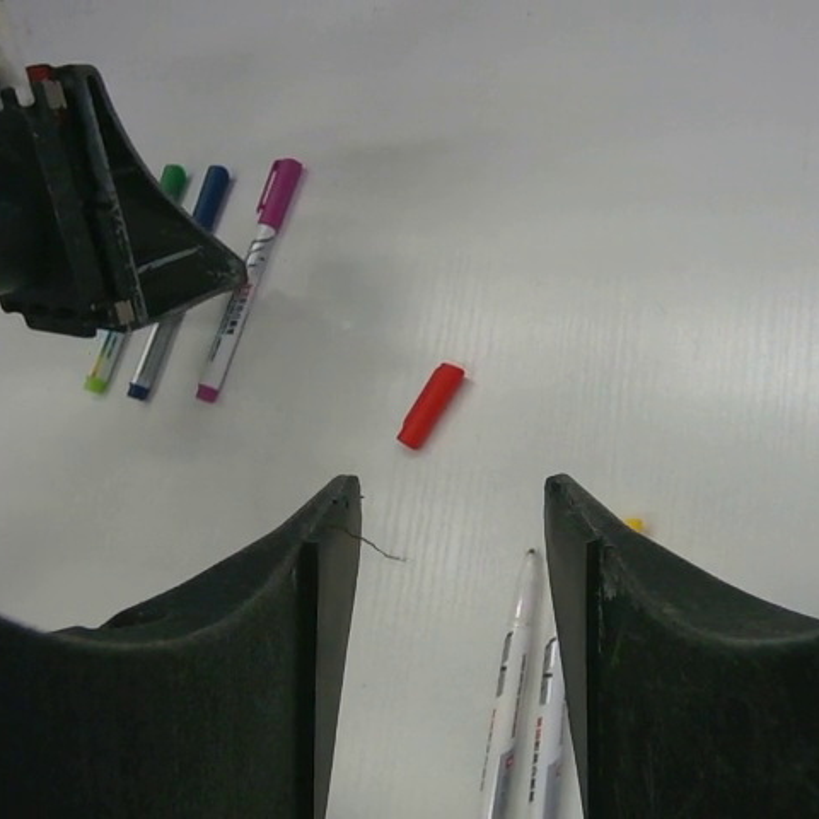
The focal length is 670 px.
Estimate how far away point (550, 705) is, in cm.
25.4
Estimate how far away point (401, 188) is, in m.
0.346
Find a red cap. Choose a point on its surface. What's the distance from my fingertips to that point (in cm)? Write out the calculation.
Where the fingertips would meet: at (451, 489), depth ≈ 15.0 cm
Red cap: at (447, 379), depth ≈ 29.8 cm
Ahead = object depth - fingertip depth = 29.8 - 15.0 = 14.8 cm
Right of the fingertips ≈ -0.3 cm
Down from the fingertips ≈ -3.3 cm
Total distance = sqrt(ahead^2 + right^2 + down^2) = sqrt(14.8^2 + (-0.3)^2 + (-3.3)^2) = 15.2 cm
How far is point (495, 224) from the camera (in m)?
0.321
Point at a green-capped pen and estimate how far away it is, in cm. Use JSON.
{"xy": [116, 348], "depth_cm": 38.0}
